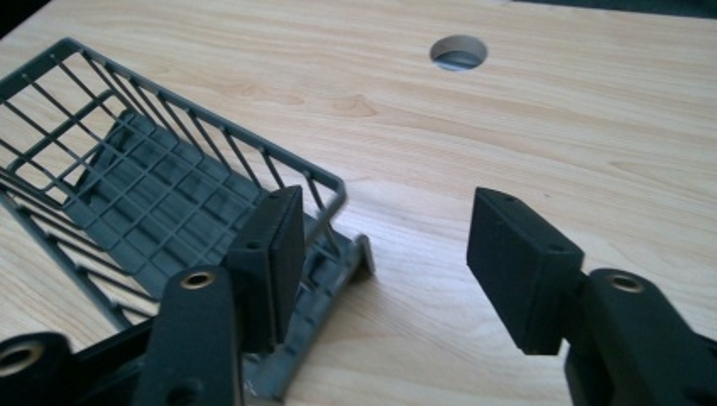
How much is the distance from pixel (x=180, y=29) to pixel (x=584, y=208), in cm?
44
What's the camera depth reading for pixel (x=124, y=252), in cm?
26
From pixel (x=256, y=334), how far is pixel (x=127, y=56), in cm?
44
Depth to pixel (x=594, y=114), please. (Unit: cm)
27
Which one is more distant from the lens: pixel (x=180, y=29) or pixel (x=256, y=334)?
pixel (x=180, y=29)
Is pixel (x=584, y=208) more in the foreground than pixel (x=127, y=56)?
yes
